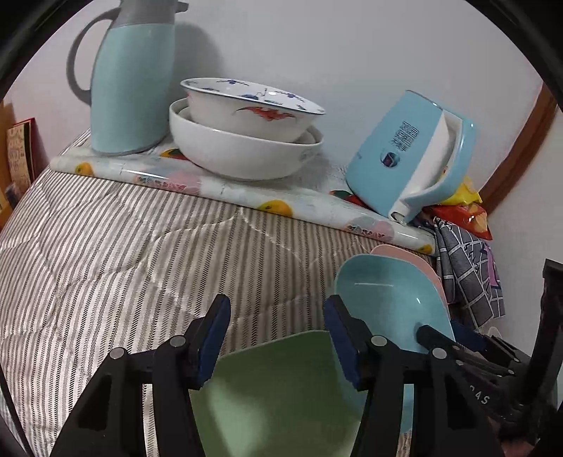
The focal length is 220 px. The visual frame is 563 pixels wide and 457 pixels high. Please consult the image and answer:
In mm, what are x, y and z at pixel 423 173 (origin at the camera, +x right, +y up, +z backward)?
(190, 92, -226)

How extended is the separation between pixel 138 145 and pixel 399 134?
35.2 cm

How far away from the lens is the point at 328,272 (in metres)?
0.218

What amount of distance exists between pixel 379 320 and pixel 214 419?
151 mm

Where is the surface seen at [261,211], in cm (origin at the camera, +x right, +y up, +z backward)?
(-1.9, 3.7, -23.8)

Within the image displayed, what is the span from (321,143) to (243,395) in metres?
0.247

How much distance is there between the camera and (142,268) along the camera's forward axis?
15.7cm

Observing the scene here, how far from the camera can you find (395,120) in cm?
23.5

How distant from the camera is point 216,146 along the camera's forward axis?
175 millimetres

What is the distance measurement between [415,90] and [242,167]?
0.367 m

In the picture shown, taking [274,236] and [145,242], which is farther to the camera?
[274,236]

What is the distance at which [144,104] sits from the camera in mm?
189

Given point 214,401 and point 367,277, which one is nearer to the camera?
point 214,401

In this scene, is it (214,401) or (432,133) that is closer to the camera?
(214,401)

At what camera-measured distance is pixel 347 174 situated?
1.087 feet

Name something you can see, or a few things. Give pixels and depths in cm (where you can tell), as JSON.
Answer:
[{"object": "rolled fruit-print mat", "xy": [229, 186], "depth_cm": 21.5}, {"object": "green plate", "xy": [278, 394], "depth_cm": 12.5}, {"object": "blue plate", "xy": [387, 299], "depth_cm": 17.5}, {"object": "blue thermos jug", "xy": [130, 77]}]

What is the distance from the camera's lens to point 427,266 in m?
0.235

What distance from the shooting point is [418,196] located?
0.753ft
